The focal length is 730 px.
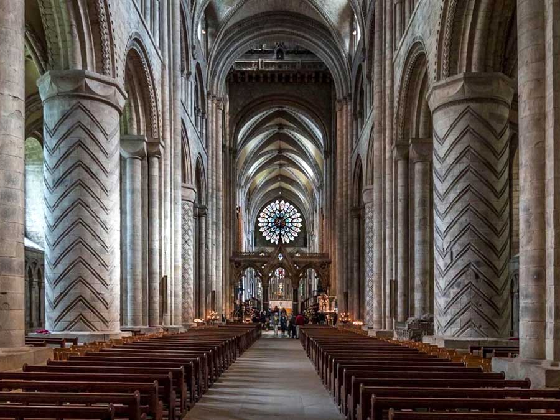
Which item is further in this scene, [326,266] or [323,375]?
[326,266]

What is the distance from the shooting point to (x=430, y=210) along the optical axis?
791 inches

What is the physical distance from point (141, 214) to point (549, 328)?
14.4 meters

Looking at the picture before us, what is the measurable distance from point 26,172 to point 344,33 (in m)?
17.4

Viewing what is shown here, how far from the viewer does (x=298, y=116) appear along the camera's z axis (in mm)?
51963

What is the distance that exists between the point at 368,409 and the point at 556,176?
426 centimetres

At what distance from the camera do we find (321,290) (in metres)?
48.0

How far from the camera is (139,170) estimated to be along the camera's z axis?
21.7 m

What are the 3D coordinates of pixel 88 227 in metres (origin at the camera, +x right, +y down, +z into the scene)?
(-4.05, 0.37, 15.44)

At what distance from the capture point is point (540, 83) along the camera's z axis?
10270 mm

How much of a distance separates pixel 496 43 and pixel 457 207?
3562 mm

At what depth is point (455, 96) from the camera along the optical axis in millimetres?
15348

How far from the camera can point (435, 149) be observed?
16264 mm

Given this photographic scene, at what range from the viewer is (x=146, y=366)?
10072mm

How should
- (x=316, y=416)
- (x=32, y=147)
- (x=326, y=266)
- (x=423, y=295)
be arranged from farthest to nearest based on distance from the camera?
(x=326, y=266), (x=32, y=147), (x=423, y=295), (x=316, y=416)

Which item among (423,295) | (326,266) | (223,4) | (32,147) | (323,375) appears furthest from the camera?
(326,266)

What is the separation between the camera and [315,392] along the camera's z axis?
42.4ft

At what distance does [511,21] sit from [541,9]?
543 centimetres

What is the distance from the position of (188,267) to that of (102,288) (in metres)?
16.9

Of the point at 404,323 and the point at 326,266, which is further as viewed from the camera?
the point at 326,266

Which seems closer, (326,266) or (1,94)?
(1,94)

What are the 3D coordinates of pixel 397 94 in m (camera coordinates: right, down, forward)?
(3.49, -3.42, 21.64)

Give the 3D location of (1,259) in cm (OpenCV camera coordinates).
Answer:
(-390, 70, 1023)
